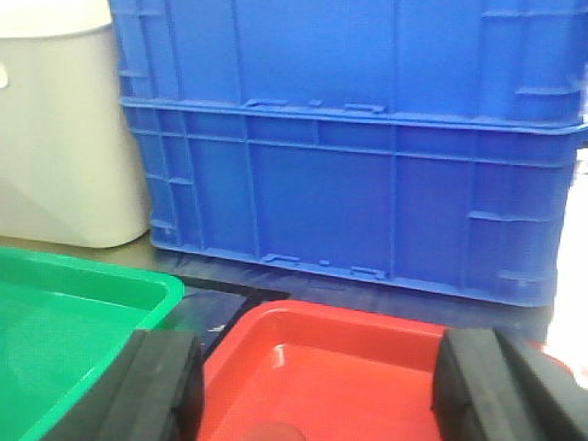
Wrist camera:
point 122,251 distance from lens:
645 millimeters
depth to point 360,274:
551 millimeters
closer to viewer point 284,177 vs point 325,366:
point 325,366
